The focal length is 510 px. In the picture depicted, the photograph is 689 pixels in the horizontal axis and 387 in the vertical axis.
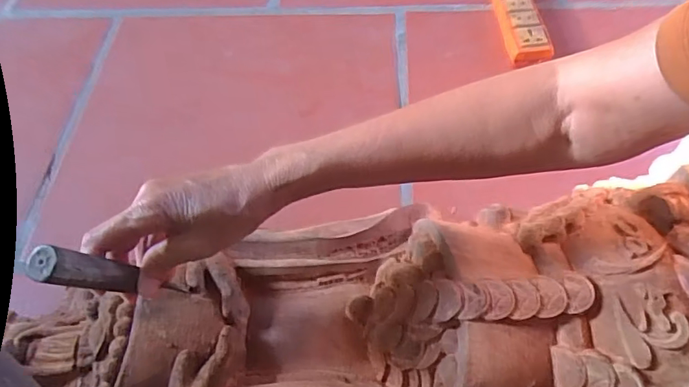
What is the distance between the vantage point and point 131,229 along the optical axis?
0.338m

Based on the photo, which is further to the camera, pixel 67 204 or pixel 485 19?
pixel 485 19

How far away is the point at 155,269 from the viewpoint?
363 mm

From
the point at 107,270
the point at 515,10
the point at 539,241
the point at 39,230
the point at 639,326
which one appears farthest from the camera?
the point at 515,10

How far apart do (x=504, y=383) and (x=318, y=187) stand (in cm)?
20.1

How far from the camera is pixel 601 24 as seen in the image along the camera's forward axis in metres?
0.897

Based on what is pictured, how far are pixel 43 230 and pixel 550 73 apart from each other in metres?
0.739

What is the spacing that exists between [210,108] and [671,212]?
2.175 ft

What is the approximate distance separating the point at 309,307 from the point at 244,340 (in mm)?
65

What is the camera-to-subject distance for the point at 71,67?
0.930m

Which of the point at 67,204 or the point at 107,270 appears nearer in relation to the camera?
the point at 107,270

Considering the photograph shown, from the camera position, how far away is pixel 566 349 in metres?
0.391

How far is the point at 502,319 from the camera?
39.2 cm

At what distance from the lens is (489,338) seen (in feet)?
1.270

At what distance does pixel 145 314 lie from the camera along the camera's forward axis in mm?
425

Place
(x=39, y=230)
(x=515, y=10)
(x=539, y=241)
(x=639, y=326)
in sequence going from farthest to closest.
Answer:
(x=515, y=10) > (x=39, y=230) > (x=539, y=241) > (x=639, y=326)

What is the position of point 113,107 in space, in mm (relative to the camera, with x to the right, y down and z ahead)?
(-368, -137, 816)

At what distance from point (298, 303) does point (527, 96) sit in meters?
0.266

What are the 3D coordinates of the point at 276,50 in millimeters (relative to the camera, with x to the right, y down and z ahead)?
(-114, -240, 860)

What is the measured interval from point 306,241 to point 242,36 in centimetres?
53.5

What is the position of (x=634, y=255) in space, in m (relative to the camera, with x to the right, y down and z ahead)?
(0.230, 0.049, 0.404)

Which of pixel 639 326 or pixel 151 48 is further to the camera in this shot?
pixel 151 48

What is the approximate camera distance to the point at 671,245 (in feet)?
1.360
